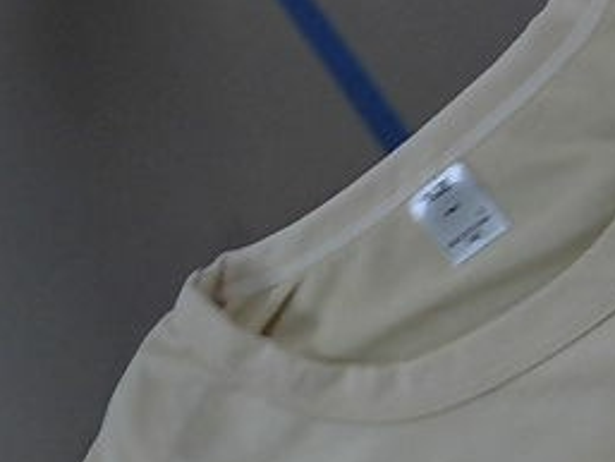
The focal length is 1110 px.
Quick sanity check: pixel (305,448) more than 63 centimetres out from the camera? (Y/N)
N
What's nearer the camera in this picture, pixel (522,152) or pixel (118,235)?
Pixel (522,152)
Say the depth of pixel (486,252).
33.8 centimetres
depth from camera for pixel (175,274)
38.5 centimetres
